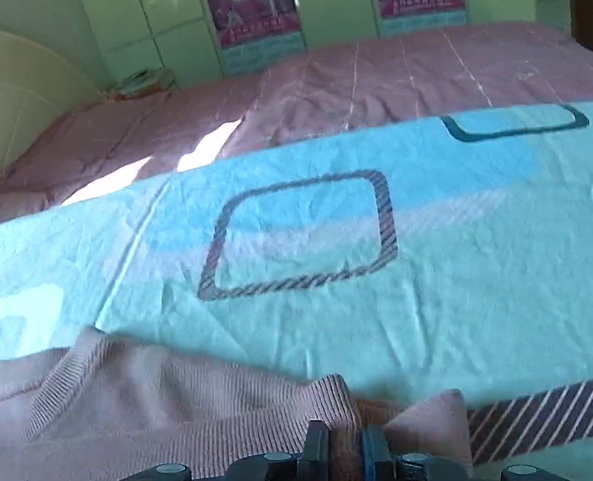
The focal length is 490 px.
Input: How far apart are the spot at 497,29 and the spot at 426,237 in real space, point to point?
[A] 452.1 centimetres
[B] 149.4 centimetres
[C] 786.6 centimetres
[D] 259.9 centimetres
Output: [B] 149.4 centimetres
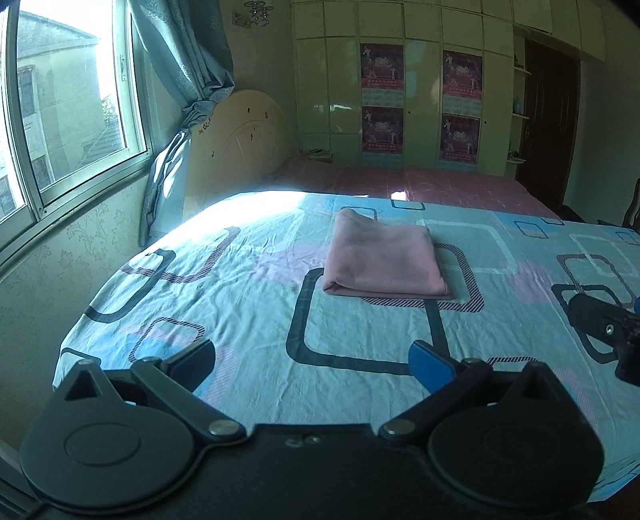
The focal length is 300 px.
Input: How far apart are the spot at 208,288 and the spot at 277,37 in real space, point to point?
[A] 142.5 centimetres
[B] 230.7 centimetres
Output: [B] 230.7 centimetres
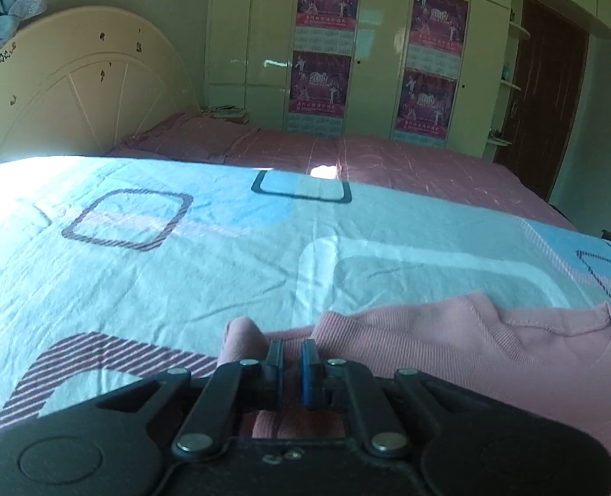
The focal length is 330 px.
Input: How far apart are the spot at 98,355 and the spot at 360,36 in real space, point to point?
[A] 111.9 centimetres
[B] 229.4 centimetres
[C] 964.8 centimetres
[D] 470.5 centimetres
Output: [B] 229.4 centimetres
